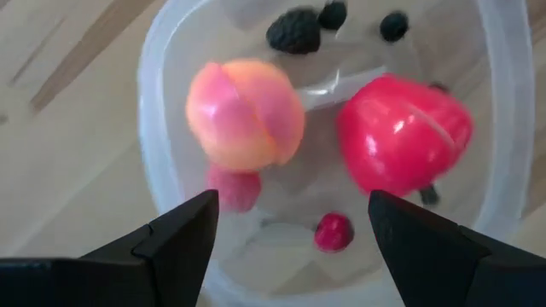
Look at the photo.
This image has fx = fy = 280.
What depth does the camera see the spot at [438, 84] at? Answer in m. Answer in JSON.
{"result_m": 0.172}

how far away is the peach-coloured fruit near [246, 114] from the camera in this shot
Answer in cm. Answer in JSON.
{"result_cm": 10.9}

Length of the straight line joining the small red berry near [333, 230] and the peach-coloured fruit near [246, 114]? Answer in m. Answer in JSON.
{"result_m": 0.096}

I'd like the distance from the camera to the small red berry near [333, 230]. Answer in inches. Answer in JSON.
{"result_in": 6.6}

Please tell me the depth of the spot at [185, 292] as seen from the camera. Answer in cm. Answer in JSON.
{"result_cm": 7.6}

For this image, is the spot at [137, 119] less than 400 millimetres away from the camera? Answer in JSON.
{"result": true}

